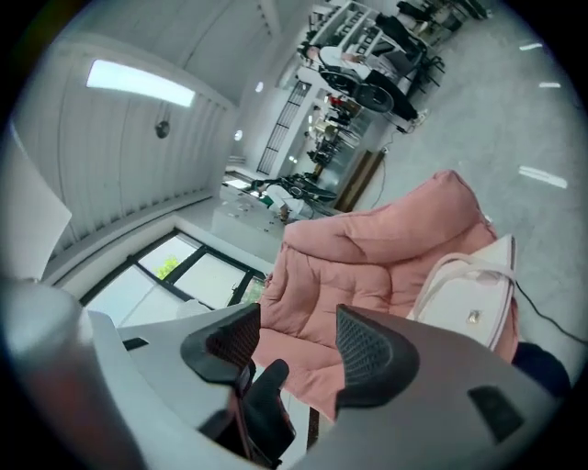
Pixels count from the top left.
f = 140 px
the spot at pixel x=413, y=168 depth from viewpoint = 1.1 m
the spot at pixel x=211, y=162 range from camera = 2.5 m
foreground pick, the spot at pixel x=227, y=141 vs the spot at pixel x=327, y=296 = the spot at pixel x=327, y=296
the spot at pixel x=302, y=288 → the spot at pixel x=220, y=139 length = 3.3 m
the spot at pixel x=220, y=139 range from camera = 2.3 m
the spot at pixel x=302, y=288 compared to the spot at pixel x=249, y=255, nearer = the spot at pixel x=302, y=288
